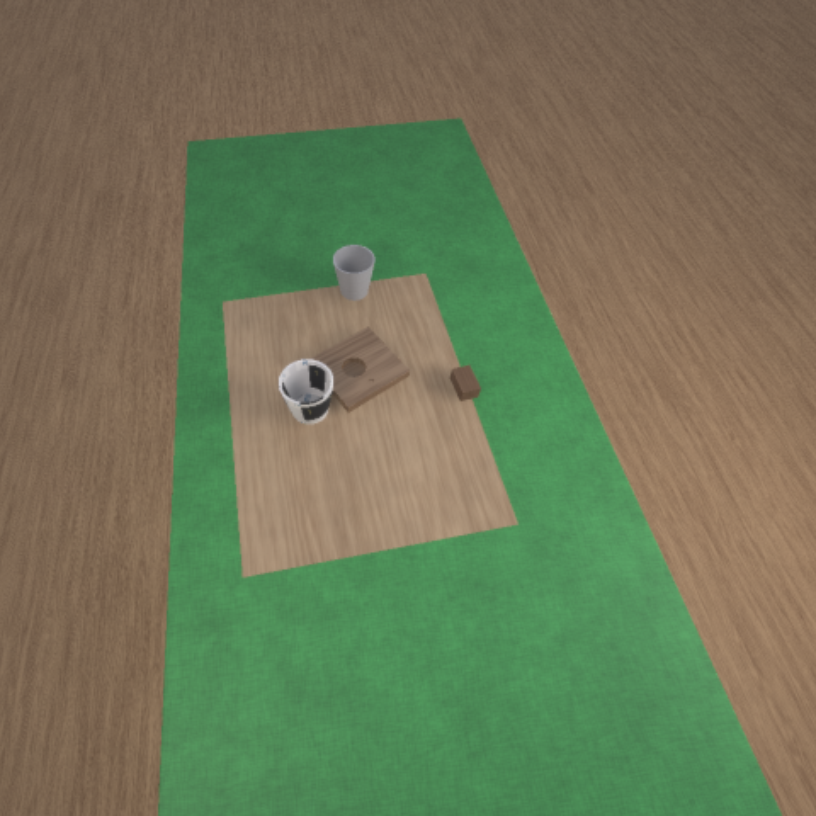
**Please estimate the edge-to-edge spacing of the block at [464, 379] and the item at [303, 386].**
Approximately 0.210 m.

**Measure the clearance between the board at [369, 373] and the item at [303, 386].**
Approximately 0.014 m.

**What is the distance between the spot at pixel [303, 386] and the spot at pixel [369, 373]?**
Approximately 0.115 m.

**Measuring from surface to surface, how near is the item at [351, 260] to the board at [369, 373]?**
Approximately 0.080 m.

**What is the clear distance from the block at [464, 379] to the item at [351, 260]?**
Approximately 0.234 m.

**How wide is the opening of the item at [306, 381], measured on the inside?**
Approximately 0.077 m.

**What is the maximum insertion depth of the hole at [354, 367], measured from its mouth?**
Approximately 0.013 m.

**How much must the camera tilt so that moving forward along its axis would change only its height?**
Approximately 33 degrees.

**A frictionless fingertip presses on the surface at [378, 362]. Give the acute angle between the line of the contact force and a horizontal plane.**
Approximately 90 degrees.

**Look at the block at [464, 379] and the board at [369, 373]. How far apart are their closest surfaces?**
Approximately 0.070 m.

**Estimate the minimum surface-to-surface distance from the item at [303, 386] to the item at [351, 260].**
Approximately 0.201 m.

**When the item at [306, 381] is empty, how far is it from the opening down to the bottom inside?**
Approximately 0.076 m.

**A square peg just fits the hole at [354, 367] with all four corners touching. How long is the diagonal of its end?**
Approximately 0.041 m.

